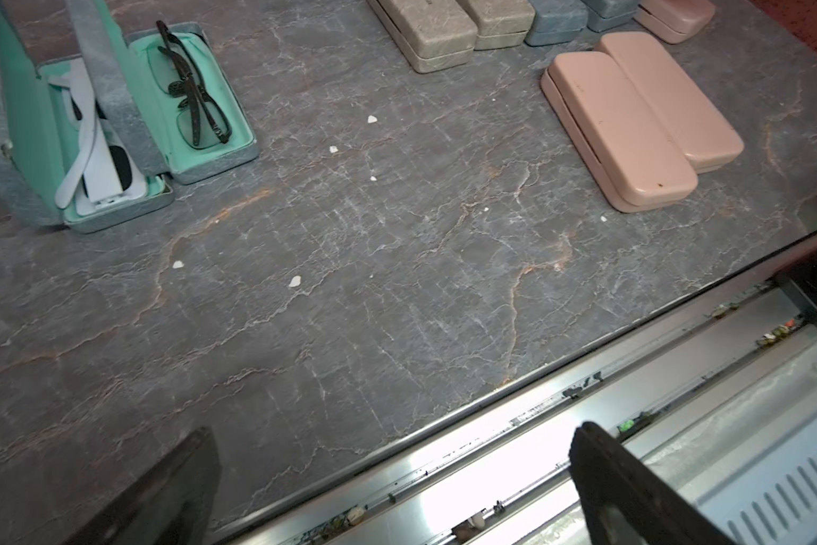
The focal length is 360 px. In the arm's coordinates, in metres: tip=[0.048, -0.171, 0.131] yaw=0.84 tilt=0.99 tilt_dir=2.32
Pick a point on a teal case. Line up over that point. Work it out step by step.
Teal case: pixel (110, 69)
Where the gripper would land: (368, 448)
Offset right in the image ≈ -0.157 m
Offset up in the image ≈ 0.179 m
Image right, in the arm's axes = (cos(yaw), sin(yaw)) = (cos(0.84), sin(0.84)) = (0.667, 0.745)
Image up, in the arm's axes = (-sin(yaw), cos(yaw)) = (-0.745, 0.667)
Move = offset right · image right + offset up · image up = -0.157 · (0.667, 0.745) + 0.179 · (-0.745, 0.667) = (-0.238, 0.002) m
New position = tip + move = (0.048, -0.171) + (-0.238, 0.002) = (-0.190, -0.169) m
Length of the move = √((-0.238)² + 0.002²) = 0.238 m
Lined up to begin with (within 0.02 m)? 0.238 ≥ 0.02, so no
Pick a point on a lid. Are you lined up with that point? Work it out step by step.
Lid: pixel (702, 131)
Where the gripper would land: (368, 448)
Offset right in the image ≈ 0.295 m
Offset up in the image ≈ 0.234 m
Image right, in the arm's axes = (cos(yaw), sin(yaw)) = (cos(0.84), sin(0.84)) = (0.667, 0.745)
Image up, in the arm's axes = (-sin(yaw), cos(yaw)) = (-0.745, 0.667)
Move = offset right · image right + offset up · image up = 0.295 · (0.667, 0.745) + 0.234 · (-0.745, 0.667) = (0.022, 0.376) m
New position = tip + move = (0.048, -0.171) + (0.022, 0.376) = (0.070, 0.205) m
Length of the move = √(0.022² + 0.376²) = 0.377 m
Lined up (within 0.02 m)? 0.377 ≥ 0.02, so no
